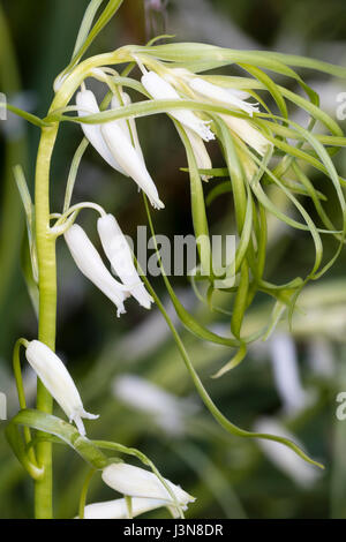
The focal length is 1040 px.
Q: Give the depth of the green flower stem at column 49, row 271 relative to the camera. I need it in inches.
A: 6.5
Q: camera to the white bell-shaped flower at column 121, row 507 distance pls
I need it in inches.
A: 7.2
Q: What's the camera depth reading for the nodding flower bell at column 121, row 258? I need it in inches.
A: 6.8
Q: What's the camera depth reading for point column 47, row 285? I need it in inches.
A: 6.5
